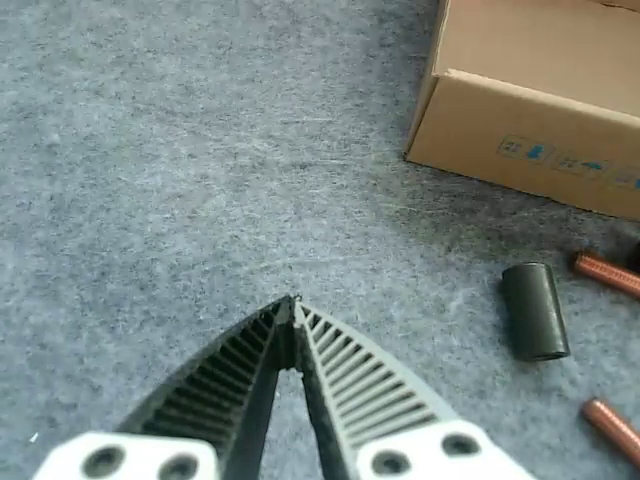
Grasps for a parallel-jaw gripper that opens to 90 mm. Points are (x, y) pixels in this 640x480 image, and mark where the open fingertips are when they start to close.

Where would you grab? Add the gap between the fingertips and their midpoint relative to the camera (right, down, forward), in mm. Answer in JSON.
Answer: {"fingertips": [[479, 315], [574, 316]], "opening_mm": 37, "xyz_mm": [79, 28, 172]}

